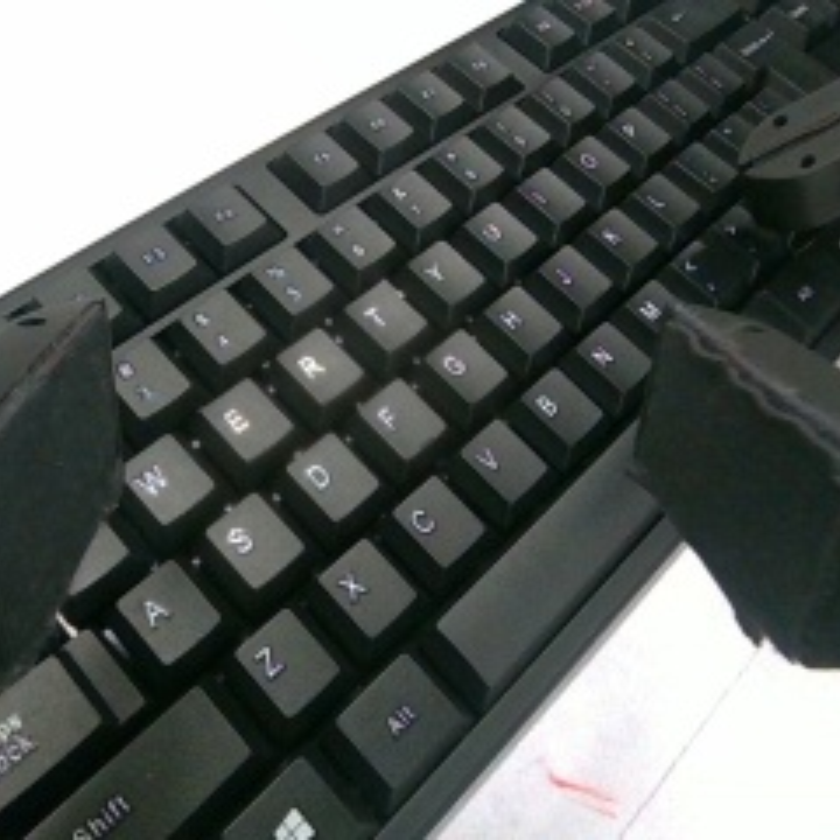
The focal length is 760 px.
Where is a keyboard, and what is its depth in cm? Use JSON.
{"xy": [383, 544], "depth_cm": 14.2}
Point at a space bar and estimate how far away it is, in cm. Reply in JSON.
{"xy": [505, 617], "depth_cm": 13.5}
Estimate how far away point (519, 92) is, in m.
0.203
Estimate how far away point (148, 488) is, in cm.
13.5
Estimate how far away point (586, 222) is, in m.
0.185
